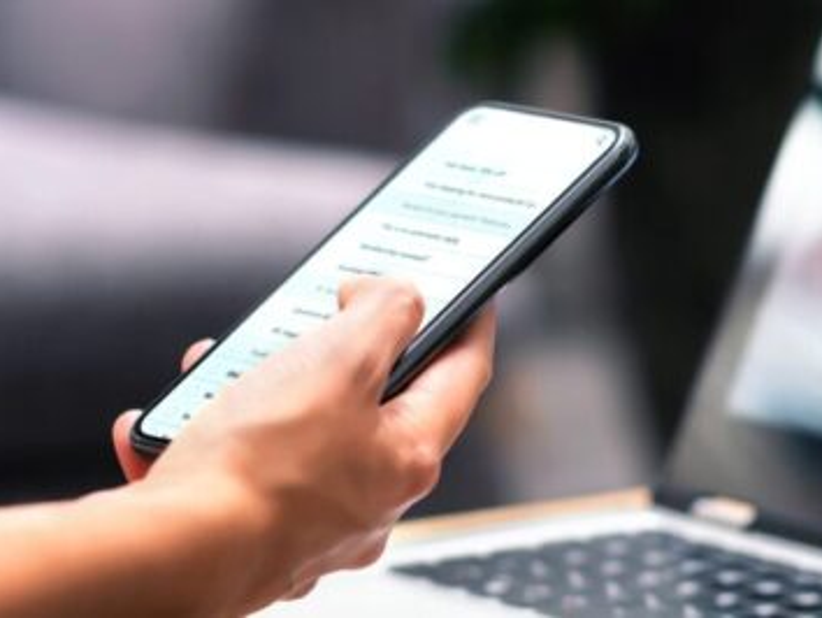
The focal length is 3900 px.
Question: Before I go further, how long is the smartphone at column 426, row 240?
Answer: 5.7 inches

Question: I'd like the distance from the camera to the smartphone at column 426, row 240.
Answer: 37.8 inches

